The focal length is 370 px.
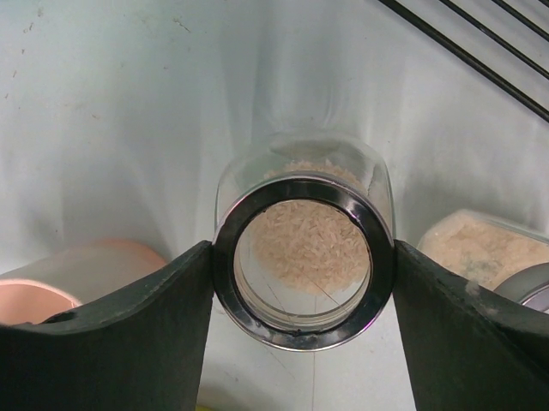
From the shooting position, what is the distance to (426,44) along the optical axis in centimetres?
21.2

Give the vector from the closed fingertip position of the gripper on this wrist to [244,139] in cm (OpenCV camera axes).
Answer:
(-3.1, -5.9, 8.5)

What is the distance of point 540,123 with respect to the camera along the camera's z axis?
0.21 metres

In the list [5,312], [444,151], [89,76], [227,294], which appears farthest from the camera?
[89,76]

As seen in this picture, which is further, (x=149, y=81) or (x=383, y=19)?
(x=149, y=81)

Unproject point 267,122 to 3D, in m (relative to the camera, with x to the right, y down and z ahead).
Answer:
(-0.004, -0.052, 0.230)

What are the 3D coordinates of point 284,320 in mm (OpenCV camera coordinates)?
(4, 44, 141)

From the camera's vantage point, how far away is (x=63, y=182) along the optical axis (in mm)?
253

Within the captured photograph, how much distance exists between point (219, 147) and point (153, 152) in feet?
0.14

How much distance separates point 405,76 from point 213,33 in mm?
119

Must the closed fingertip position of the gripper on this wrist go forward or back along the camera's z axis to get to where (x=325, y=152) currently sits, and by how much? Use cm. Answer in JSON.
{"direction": "forward", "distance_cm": 7.9}

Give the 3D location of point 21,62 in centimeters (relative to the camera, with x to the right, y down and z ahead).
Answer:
(-15.8, -9.0, 24.4)

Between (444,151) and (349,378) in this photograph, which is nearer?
(444,151)

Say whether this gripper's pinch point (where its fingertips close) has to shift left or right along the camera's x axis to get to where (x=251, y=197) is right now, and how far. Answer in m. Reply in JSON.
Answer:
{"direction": "left", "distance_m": 0.020}

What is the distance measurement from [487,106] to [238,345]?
8.76 inches

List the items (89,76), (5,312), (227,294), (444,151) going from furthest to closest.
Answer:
(89,76) → (444,151) → (5,312) → (227,294)

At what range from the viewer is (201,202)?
0.24m

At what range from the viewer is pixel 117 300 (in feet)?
0.29

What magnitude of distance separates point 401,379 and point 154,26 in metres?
0.28

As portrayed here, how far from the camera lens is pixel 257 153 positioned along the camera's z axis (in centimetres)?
23.4

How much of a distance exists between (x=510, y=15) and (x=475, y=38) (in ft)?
0.08

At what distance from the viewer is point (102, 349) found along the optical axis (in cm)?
6.7

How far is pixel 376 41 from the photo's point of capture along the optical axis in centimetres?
21.5

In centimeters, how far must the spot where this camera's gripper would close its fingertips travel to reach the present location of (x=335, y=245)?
1.4

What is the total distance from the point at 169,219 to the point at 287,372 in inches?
5.17

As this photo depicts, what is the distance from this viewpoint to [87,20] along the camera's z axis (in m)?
0.23

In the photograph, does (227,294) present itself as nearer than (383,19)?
Yes
